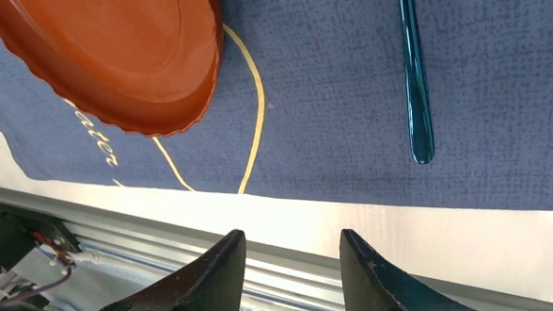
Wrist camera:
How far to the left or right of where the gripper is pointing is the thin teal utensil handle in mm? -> right: 60
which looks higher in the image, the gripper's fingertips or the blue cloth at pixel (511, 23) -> the blue cloth at pixel (511, 23)
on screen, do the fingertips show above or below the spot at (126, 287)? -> above
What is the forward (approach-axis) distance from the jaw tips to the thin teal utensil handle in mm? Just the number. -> 58
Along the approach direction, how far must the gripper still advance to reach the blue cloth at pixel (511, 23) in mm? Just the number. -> 52
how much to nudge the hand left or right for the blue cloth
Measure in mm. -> right: 82
